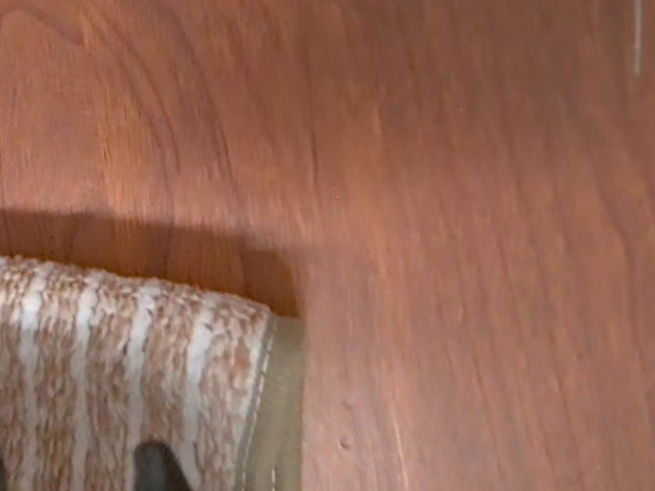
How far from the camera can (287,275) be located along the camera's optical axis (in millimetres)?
176

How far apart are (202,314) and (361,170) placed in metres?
0.049

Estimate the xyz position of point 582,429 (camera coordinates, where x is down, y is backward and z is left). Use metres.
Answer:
(0.035, -0.192, -0.051)

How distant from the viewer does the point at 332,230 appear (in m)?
0.175

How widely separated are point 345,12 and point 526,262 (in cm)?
6.6

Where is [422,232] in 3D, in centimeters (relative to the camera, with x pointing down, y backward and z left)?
(-0.4, -17.8, -2.0)

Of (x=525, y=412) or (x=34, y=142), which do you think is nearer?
(x=34, y=142)

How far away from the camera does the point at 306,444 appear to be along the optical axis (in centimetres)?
18.6

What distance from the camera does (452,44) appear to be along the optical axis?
17.0 centimetres

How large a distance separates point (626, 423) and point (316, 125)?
0.294ft

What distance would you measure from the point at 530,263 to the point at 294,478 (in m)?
0.072

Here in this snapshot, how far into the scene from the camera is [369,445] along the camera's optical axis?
0.614 feet

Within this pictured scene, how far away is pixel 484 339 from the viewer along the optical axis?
0.607 feet

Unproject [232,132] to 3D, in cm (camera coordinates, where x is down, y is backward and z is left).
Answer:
(-2.5, -16.8, 2.2)

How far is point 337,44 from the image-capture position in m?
0.166

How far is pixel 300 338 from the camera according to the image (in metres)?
0.173

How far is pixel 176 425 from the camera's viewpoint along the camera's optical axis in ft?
0.553

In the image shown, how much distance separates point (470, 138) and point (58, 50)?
0.322ft
